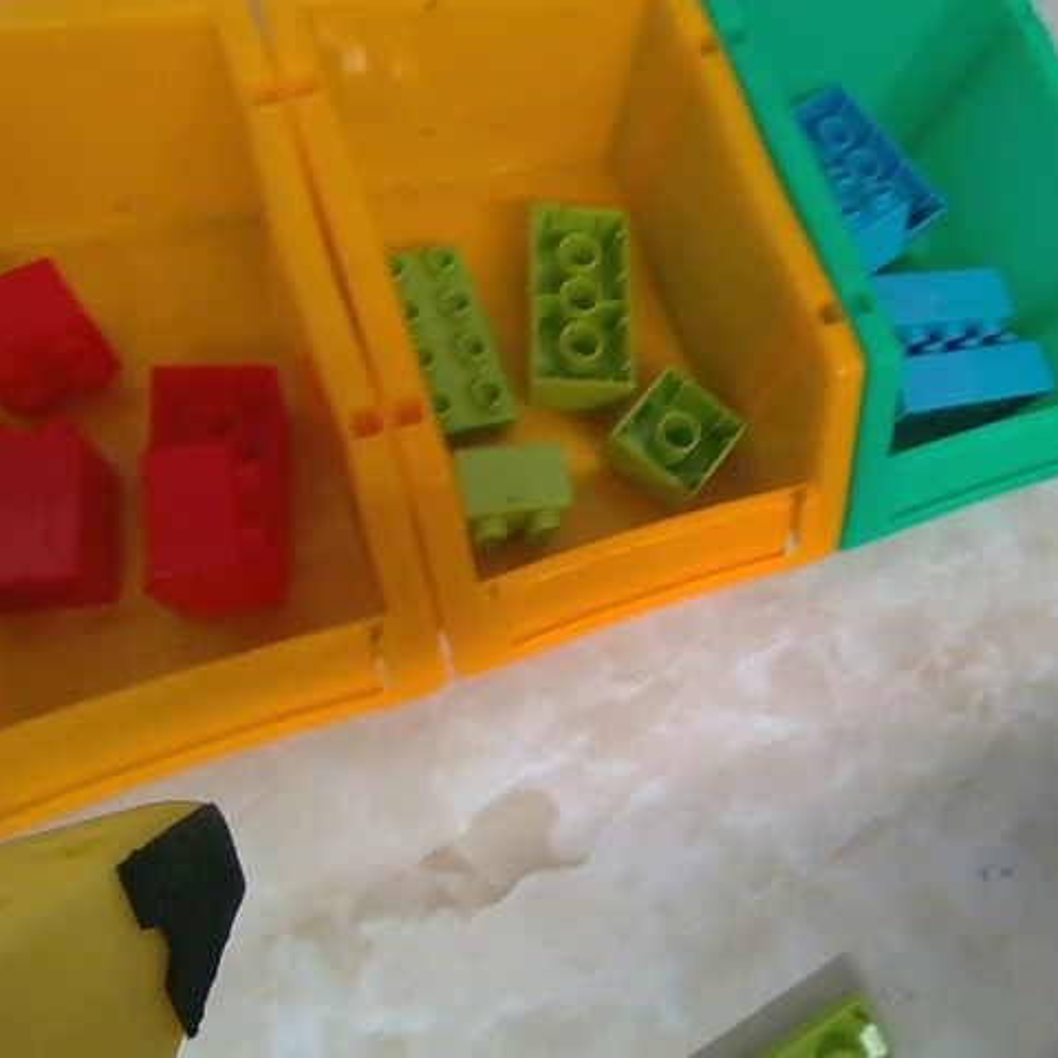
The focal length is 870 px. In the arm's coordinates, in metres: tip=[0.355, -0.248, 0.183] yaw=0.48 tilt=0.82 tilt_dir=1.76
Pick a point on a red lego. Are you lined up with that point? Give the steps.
Red lego: pixel (31, 347)
Spot straight below the gripper: (485, 834)
Gap right in the image ≈ -0.128 m
Gap up in the image ≈ 0.118 m
Image right, in the arm's axes = (cos(yaw), sin(yaw)) = (cos(0.48), sin(0.48)) = (0.887, 0.462)
Image up, in the arm's axes = (-sin(yaw), cos(yaw)) = (-0.462, 0.887)
Move = gap right · image right + gap up · image up = -0.128 · (0.887, 0.462) + 0.118 · (-0.462, 0.887) = (-0.168, 0.046) m
New position = tip + move = (0.355, -0.248) + (-0.168, 0.046) = (0.187, -0.202) m
Distance to move = √((-0.168)² + 0.046²) = 0.174 m
Lined up (within 0.02 m)? 0.174 ≥ 0.02, so no
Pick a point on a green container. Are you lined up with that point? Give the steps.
Green container: pixel (962, 78)
Spot straight below the gripper: (485, 834)
Gap right in the image ≈ 0.146 m
Gap up in the image ≈ 0.258 m
Image right, in the arm's axes = (cos(yaw), sin(yaw)) = (cos(0.48), sin(0.48)) = (0.887, 0.462)
Image up, in the arm's axes = (-sin(yaw), cos(yaw)) = (-0.462, 0.887)
Move = gap right · image right + gap up · image up = 0.146 · (0.887, 0.462) + 0.258 · (-0.462, 0.887) = (0.010, 0.296) m
New position = tip + move = (0.355, -0.248) + (0.010, 0.296) = (0.365, 0.048) m
Distance to move = √(0.010² + 0.296²) = 0.296 m
Lined up (within 0.02 m)? 0.296 ≥ 0.02, so no
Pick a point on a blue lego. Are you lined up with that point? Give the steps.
Blue lego: pixel (882, 197)
Spot straight below the gripper: (485, 834)
Gap right in the image ≈ 0.107 m
Gap up in the image ≈ 0.195 m
Image right, in the arm's axes = (cos(yaw), sin(yaw)) = (cos(0.48), sin(0.48)) = (0.887, 0.462)
Image up, in the arm's axes = (-sin(yaw), cos(yaw)) = (-0.462, 0.887)
Move = gap right · image right + gap up · image up = 0.107 · (0.887, 0.462) + 0.195 · (-0.462, 0.887) = (0.005, 0.222) m
New position = tip + move = (0.355, -0.248) + (0.005, 0.222) = (0.360, -0.026) m
Distance to move = √(0.005² + 0.222²) = 0.222 m
Lined up (within 0.02 m)? 0.222 ≥ 0.02, so no
